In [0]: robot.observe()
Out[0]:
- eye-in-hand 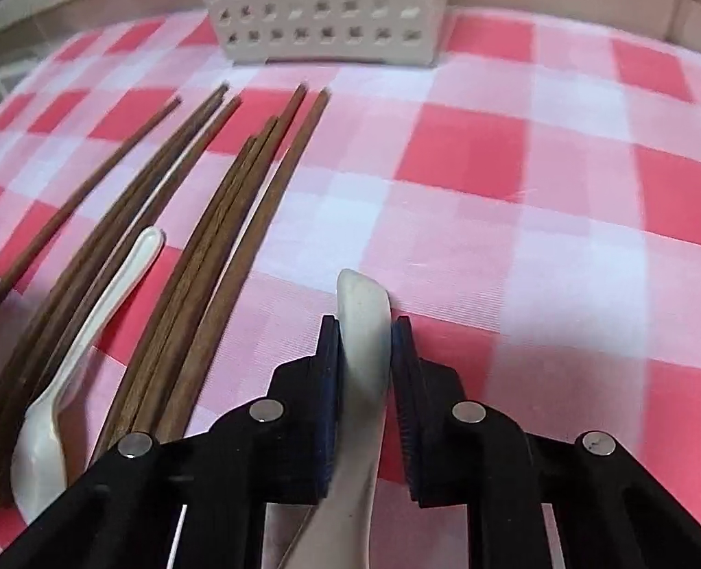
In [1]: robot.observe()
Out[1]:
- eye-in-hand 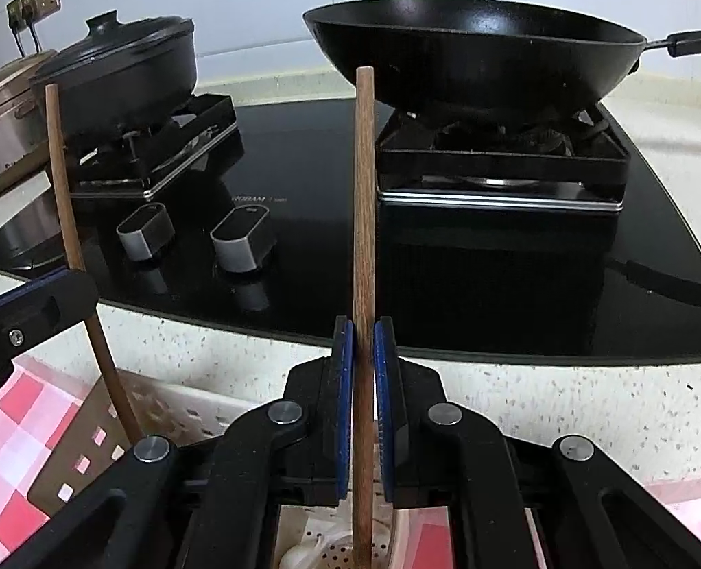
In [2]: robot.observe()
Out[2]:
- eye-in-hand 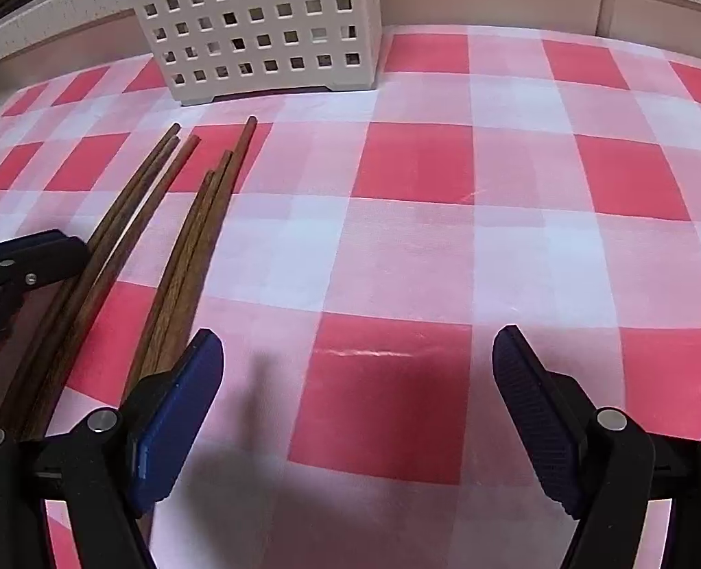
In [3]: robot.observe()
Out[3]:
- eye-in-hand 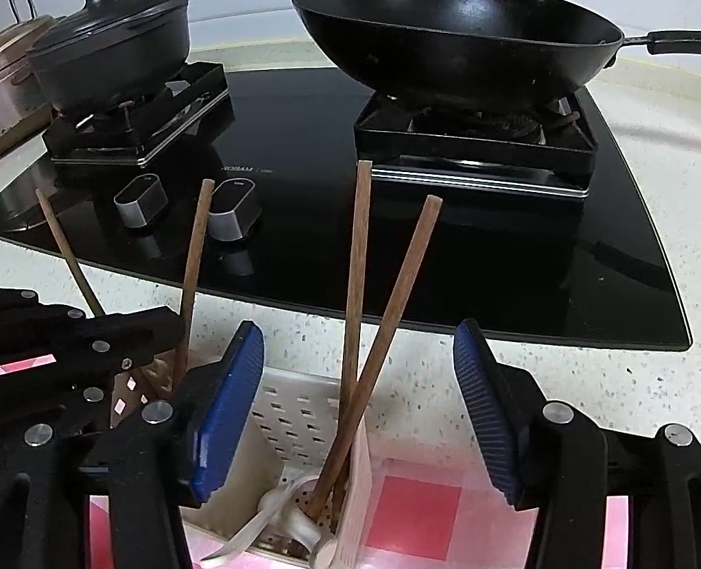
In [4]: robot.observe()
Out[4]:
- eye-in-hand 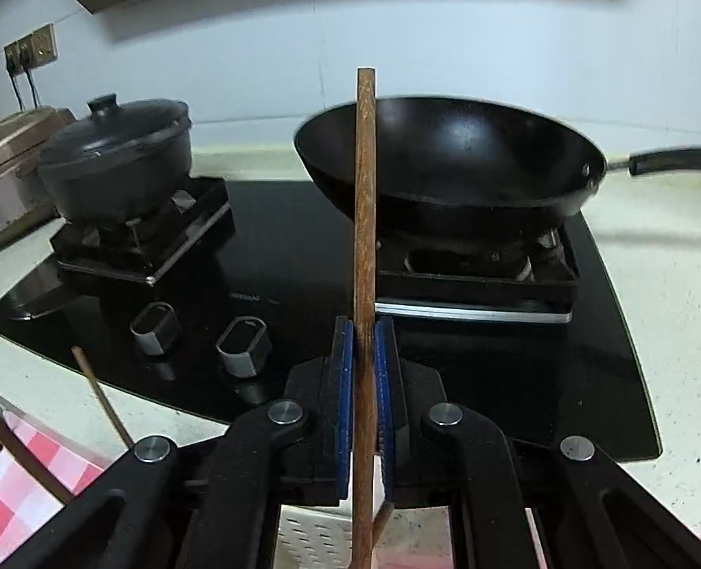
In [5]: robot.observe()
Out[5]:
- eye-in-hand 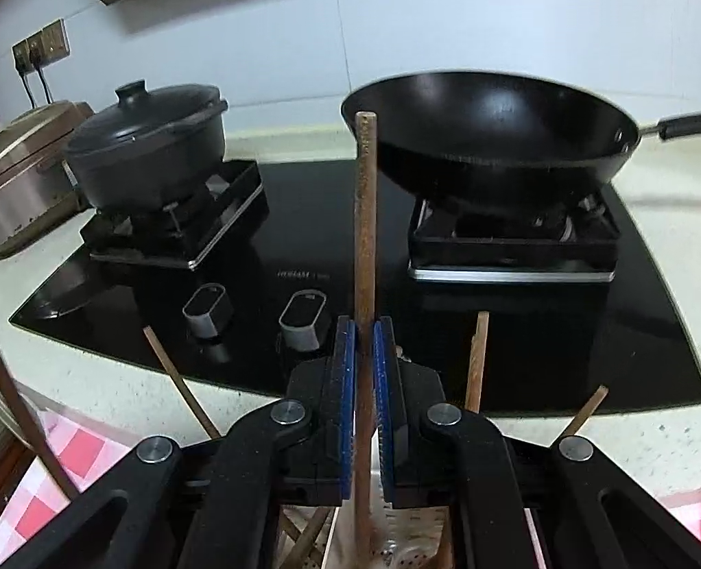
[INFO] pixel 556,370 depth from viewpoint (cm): 31
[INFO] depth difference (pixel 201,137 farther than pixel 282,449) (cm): 39
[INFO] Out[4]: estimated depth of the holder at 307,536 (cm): 23
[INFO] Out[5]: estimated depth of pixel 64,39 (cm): 71
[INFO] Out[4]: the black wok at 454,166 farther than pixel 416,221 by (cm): 19
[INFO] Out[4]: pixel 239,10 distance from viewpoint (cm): 60
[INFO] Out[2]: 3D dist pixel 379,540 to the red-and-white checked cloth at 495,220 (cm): 13
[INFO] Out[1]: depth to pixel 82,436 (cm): 16
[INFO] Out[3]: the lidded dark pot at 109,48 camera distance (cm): 36
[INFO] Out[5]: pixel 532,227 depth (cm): 37
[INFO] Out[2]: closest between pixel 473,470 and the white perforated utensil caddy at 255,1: pixel 473,470
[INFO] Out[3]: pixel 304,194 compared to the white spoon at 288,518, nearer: white spoon at 288,518
